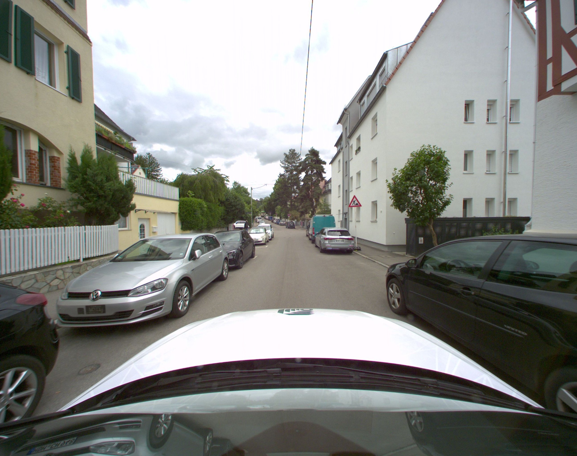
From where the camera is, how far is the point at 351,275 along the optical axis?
6719 millimetres

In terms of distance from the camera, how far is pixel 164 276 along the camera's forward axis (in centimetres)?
353

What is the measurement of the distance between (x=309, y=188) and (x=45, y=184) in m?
41.8

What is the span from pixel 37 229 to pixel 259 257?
7500 millimetres

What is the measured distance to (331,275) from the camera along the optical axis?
679cm

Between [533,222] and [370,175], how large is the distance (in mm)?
10453

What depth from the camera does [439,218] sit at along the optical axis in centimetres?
1043

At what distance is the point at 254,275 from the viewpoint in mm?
6842

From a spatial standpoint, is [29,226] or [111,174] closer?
[29,226]

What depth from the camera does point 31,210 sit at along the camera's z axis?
5.30m

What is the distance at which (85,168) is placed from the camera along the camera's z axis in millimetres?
6915

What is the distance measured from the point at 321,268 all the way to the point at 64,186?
9229mm

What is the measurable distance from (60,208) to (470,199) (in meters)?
18.4

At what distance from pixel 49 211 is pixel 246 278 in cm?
620

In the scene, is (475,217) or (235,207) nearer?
(475,217)

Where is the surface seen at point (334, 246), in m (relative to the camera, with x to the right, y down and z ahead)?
(2.29, 1.07, 11.70)

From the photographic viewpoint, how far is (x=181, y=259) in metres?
4.22

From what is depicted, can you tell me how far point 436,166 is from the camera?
8987mm

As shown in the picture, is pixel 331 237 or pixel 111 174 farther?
pixel 331 237

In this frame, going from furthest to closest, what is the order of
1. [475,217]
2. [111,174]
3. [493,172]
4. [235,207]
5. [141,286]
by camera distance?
[235,207], [493,172], [475,217], [111,174], [141,286]

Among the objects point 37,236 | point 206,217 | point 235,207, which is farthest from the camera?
point 235,207

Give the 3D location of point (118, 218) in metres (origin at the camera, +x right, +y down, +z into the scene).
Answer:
(-6.44, -0.29, 8.02)

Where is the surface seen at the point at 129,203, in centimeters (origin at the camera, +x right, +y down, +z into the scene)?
(-596, -85, 791)
